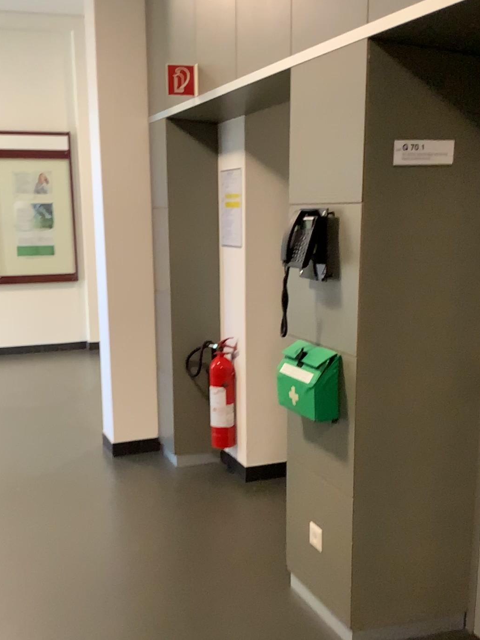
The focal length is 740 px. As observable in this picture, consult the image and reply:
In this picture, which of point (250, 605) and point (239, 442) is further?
point (239, 442)

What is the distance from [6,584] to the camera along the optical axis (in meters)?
3.10

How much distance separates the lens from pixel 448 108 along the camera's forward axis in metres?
2.44

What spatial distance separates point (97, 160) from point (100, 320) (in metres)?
0.98

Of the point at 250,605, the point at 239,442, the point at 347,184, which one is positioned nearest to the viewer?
the point at 347,184

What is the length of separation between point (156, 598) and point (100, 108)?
9.36 feet

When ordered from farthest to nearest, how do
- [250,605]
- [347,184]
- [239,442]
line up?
1. [239,442]
2. [250,605]
3. [347,184]

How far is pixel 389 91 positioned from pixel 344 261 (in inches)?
21.7

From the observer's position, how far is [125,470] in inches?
180

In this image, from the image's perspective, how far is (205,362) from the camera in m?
4.33

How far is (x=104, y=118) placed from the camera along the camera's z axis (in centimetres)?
445

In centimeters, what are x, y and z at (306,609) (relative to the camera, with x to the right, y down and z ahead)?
(26, 114, 288)

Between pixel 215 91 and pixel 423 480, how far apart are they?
1.92 metres

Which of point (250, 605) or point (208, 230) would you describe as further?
point (208, 230)

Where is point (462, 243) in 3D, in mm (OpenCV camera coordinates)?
(744, -253, 2536)

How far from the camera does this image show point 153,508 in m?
3.97

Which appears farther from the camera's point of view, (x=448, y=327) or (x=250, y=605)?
(x=250, y=605)

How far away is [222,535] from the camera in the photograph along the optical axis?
3632 millimetres

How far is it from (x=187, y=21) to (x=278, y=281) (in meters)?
1.38

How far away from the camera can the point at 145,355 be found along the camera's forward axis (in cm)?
455

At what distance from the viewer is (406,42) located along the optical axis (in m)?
2.34

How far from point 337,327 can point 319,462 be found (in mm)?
516

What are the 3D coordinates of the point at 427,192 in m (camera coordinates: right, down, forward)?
(0.61, -0.42, 2.47)
